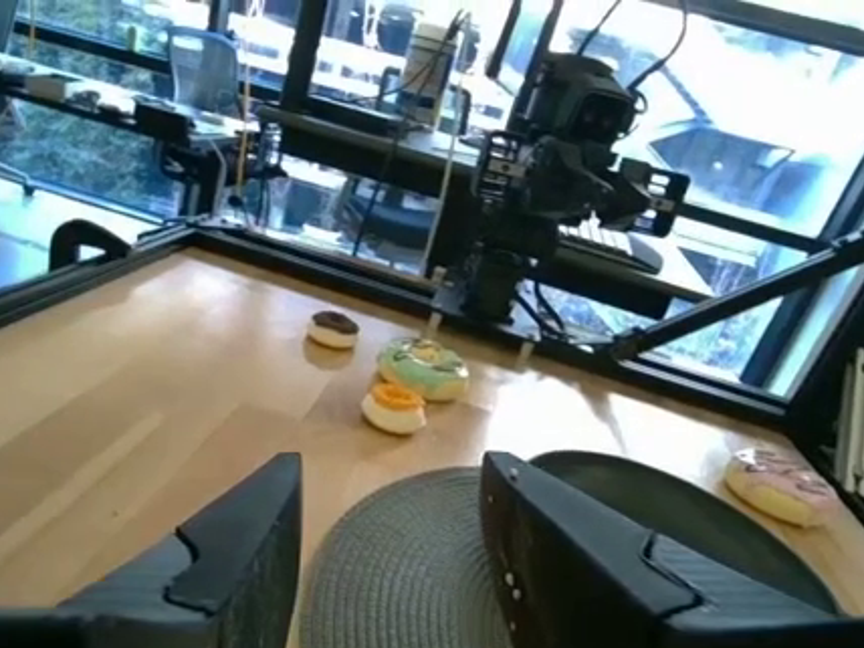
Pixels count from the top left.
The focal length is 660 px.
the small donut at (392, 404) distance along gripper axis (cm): 36.7
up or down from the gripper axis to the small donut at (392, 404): down
